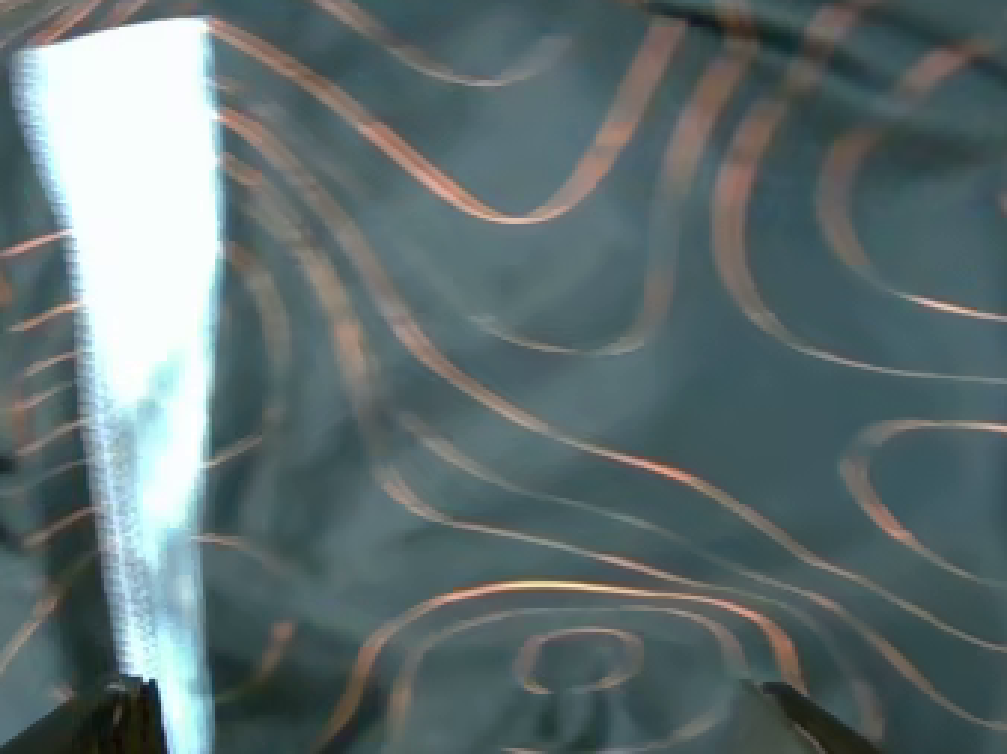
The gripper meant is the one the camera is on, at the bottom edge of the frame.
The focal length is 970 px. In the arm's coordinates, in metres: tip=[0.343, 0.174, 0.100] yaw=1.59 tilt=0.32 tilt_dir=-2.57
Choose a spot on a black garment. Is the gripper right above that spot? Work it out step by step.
Black garment: at (627, 406)
Where the gripper would land: (537, 457)
Offset right in the image ≈ 0.018 m
Offset up in the image ≈ 0.011 m
Image right, in the arm's axes = (cos(yaw), sin(yaw)) = (cos(1.59), sin(1.59)) = (-0.019, 1.000)
Image up, in the arm's axes = (-sin(yaw), cos(yaw)) = (-1.000, -0.019)
Move = offset right * image right + offset up * image up = 0.018 * (-0.019, 1.000) + 0.011 * (-1.000, -0.019) = (-0.011, 0.018) m
New position = tip + move = (0.343, 0.174) + (-0.011, 0.018) = (0.332, 0.192) m
Length of the move = sqrt((-0.011)^2 + 0.018^2) = 0.021 m
Lined up (within 0.02 m)? 0.021 >= 0.02, so no
